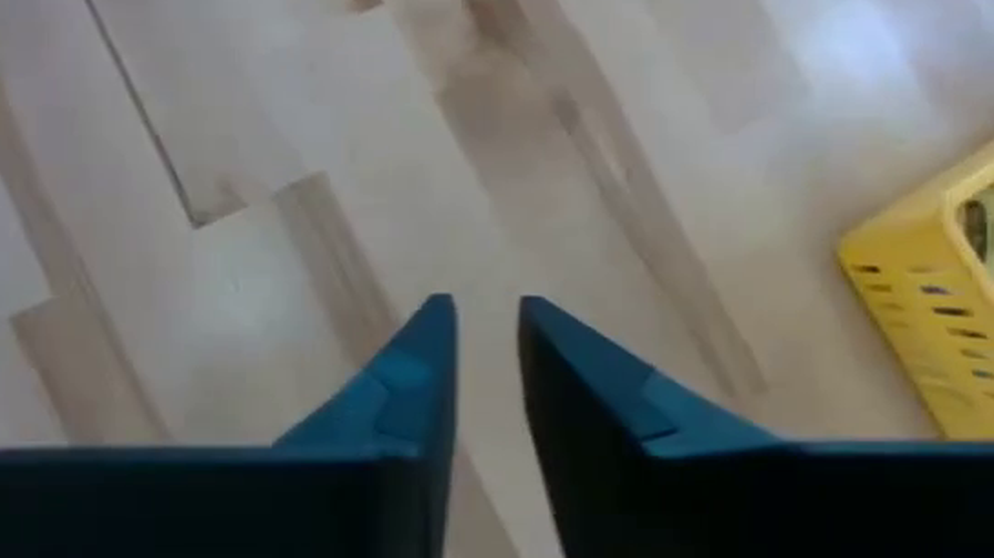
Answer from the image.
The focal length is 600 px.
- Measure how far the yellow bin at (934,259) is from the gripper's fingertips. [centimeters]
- Around 14.1cm.
